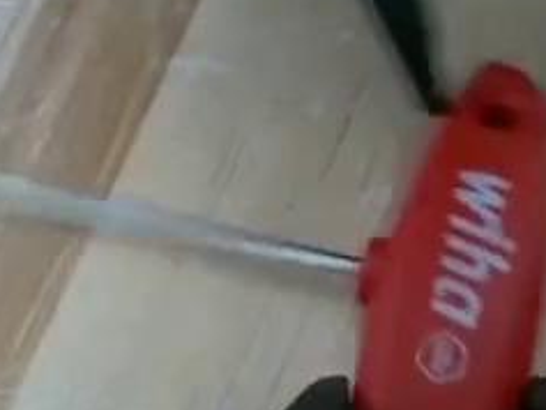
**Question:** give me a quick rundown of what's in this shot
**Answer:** A red tool handle with white Wiha lettering is on the right, and its silver shaft runs out to the left edge. It's over a pale wood-look surface, with a browner wood strip on the left. Some dark parts, probably the gripper, show at the top and bottom edges, and the image is a bit blurry.

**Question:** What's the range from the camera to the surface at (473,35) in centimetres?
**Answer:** 13.1 cm

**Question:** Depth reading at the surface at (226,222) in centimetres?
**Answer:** 11.9 cm

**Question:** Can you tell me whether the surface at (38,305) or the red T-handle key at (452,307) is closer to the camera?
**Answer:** The red T-handle key at (452,307)

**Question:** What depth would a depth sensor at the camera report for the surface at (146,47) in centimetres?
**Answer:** 13.6 cm

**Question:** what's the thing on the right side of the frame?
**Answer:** a red Wiha T-handle tool

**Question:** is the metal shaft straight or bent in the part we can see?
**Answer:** straight

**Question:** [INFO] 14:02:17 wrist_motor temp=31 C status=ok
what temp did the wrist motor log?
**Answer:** 31 C

